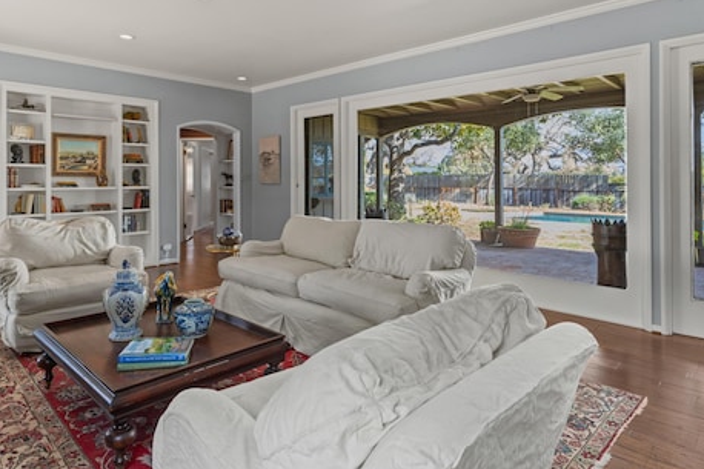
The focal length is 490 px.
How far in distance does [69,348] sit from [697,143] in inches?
168

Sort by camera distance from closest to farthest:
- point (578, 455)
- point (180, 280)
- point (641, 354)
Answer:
point (578, 455) < point (641, 354) < point (180, 280)

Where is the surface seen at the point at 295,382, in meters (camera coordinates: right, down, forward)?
(-0.11, 0.29, 0.98)

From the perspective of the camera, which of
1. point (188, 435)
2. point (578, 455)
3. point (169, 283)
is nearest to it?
point (188, 435)

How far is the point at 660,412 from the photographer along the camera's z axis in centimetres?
249

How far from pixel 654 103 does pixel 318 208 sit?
4218 mm

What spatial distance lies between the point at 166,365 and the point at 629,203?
11.8 feet

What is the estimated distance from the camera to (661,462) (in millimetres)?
2056

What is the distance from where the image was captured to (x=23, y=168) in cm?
583

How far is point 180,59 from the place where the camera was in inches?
234

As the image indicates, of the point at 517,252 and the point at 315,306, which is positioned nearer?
the point at 315,306

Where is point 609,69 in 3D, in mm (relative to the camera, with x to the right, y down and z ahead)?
(2121, -1355, 3953)

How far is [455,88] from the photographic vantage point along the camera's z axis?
16.5 ft

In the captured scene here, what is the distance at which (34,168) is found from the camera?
5.88 m

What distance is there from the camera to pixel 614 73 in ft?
12.9

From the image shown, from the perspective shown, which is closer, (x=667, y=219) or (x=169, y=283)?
(x=169, y=283)

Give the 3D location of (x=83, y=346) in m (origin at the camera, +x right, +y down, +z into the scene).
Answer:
(-1.27, 0.53, 2.40)

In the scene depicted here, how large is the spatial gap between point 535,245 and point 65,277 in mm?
3955

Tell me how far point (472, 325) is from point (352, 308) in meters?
1.95

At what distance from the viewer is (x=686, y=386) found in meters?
2.79

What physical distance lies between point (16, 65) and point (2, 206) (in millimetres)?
1565

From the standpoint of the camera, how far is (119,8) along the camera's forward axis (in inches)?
165

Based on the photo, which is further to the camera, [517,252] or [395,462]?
[517,252]
